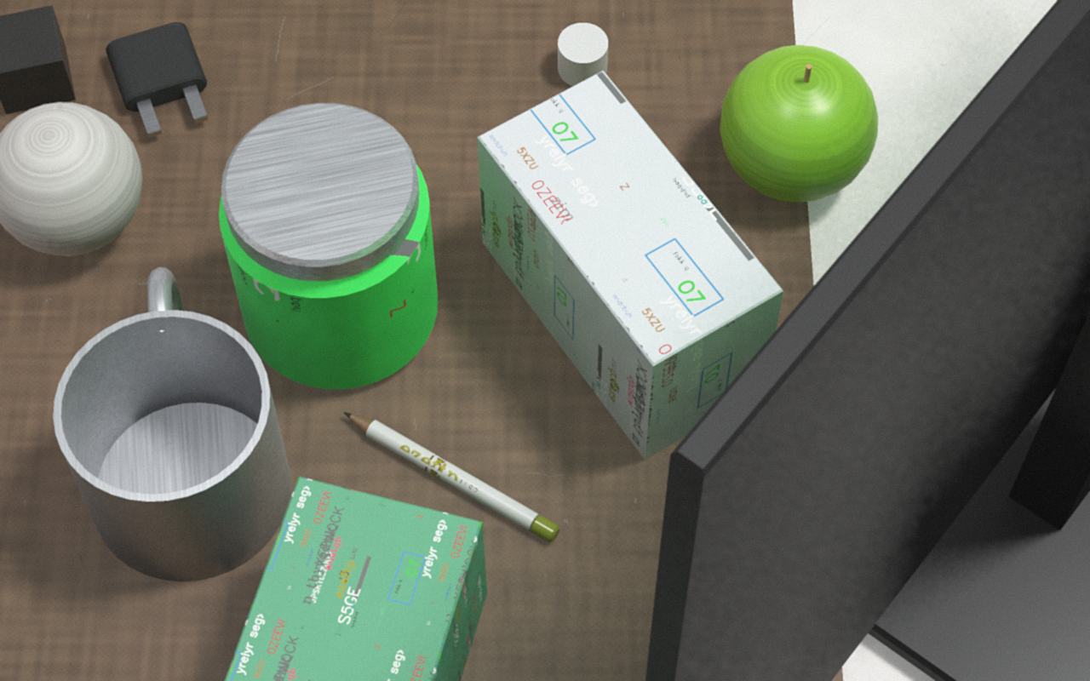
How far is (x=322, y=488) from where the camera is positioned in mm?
810

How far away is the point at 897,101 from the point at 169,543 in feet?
1.30

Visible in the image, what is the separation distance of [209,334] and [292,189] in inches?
2.63

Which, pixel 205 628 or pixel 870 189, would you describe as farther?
pixel 870 189

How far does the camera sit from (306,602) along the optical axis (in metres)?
0.79

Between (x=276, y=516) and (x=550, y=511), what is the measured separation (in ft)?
0.37

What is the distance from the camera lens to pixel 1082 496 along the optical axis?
0.86 metres

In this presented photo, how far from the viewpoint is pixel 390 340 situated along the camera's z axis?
0.89 m

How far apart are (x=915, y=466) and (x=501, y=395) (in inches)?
12.40

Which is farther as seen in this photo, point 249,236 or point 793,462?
point 249,236

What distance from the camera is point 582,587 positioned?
0.87 m

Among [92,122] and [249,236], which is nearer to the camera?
[249,236]

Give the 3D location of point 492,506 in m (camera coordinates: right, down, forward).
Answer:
(-0.022, 0.069, 0.879)

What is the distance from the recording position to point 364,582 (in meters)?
0.79

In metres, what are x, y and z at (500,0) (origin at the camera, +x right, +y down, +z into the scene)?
(-0.021, -0.163, 1.016)

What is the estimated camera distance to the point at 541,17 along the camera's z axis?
3.316 ft

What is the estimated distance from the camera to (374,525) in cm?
80.2
